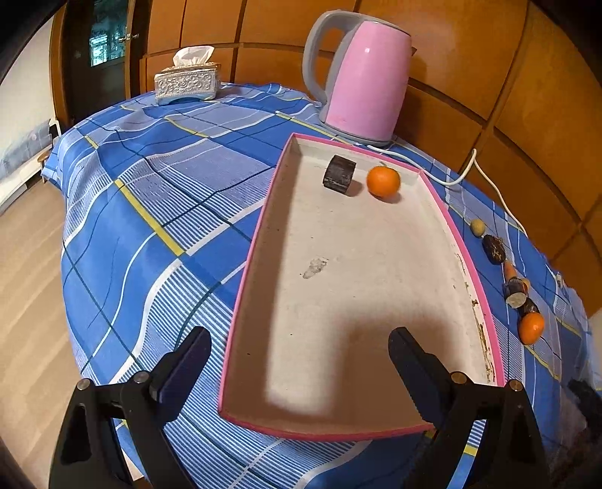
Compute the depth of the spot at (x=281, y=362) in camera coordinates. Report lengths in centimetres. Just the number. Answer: 12.3
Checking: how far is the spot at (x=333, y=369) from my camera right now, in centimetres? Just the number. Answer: 12.5
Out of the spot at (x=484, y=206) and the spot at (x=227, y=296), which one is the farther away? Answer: spot at (x=484, y=206)
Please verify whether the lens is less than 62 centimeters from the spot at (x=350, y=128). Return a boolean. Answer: True
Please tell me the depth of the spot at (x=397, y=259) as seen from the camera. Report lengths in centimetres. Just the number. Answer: 19.4
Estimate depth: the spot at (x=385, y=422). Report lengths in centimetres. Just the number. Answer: 10.8
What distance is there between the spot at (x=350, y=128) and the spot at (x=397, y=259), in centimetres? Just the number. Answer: 26.7
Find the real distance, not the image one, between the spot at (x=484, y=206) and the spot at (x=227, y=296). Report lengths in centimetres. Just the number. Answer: 50.3
